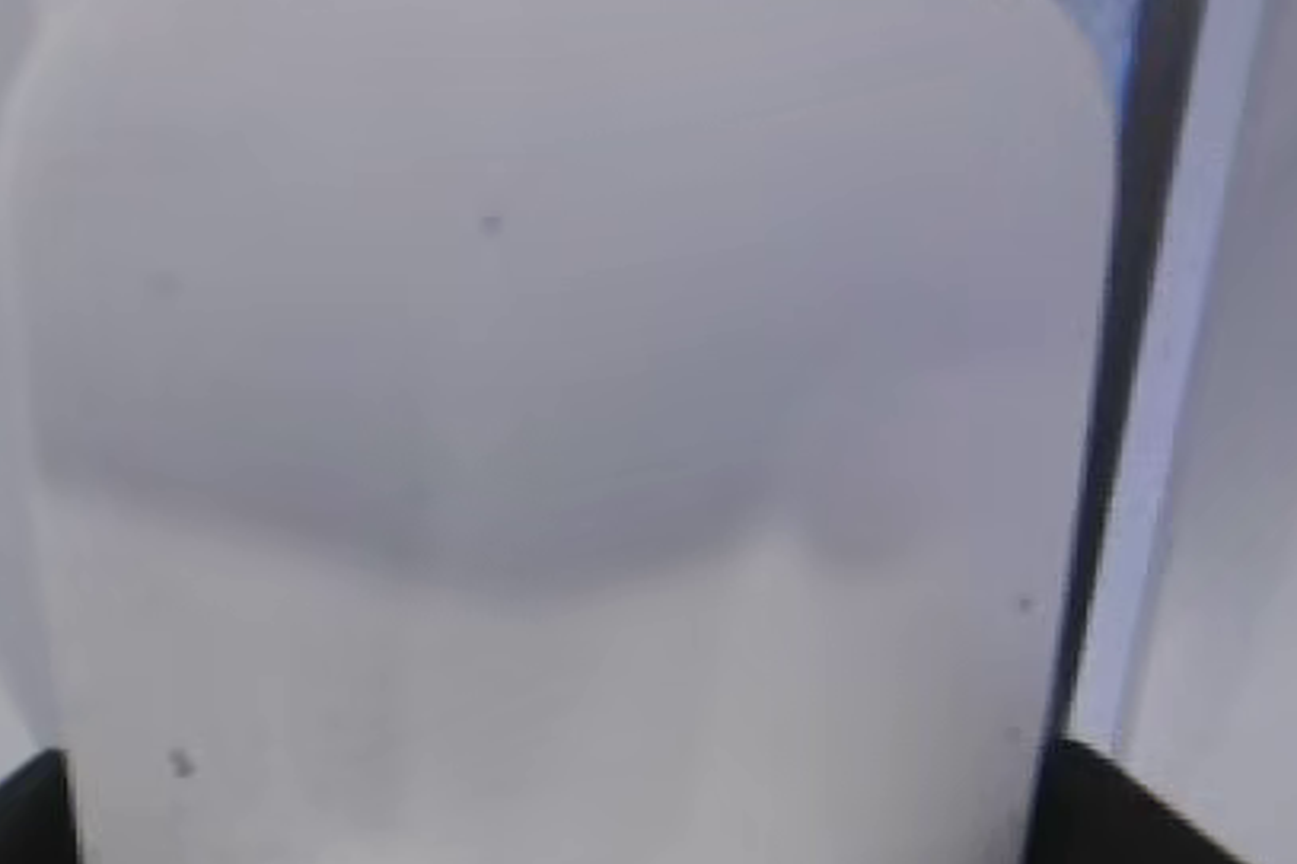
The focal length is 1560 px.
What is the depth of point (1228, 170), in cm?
13.2
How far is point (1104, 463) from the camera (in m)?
0.144
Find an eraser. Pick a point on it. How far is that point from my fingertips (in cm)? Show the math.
Where the fingertips would meet: pixel (553, 843), depth ~ 12.1 cm
Eraser: pixel (546, 447), depth ~ 9.4 cm
Forward = object depth - fingertip depth = 9.4 - 12.1 = -2.7 cm
Right of the fingertips ~ 0.0 cm
Down from the fingertips ~ -2.9 cm
Straight-line distance = sqrt(forward**2 + right**2 + down**2) = sqrt((-2.7)**2 + 0.0**2 + (-2.9)**2) = 4.0 cm
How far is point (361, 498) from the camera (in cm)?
9.4
